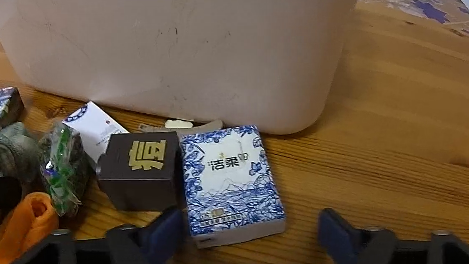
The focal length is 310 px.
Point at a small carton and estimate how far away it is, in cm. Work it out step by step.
Pixel: (233, 199)
Opposite edges: (185, 193), (272, 178)
Apparent size = √((272 - 185)² + (193 - 178)²) = 88 px
Physical size ≈ 4.5 cm
Depth = focal length · physical size / apparent size = 310 · 4.5 / 88 = 15.9 cm
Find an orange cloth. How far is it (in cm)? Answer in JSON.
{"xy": [31, 220], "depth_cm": 13.0}
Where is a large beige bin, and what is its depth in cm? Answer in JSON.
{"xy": [195, 15], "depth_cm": 13.5}
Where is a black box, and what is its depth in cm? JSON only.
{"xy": [140, 175], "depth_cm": 14.6}
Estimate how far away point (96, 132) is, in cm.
18.6
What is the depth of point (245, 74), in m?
0.16
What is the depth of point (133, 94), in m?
0.19
